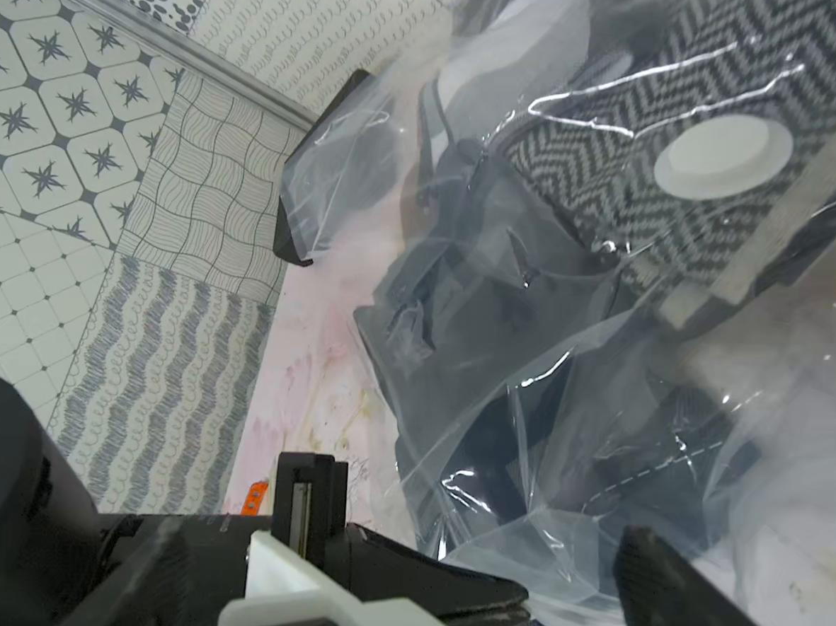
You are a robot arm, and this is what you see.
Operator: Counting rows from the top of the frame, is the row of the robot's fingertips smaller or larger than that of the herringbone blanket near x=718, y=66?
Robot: Larger.
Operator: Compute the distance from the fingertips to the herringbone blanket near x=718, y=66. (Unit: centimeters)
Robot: 28.0 cm.
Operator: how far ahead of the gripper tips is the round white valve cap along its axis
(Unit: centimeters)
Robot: 17.3 cm.
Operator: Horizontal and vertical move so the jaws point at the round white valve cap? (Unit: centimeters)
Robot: 16.0 cm to the right, then 3.3 cm up.
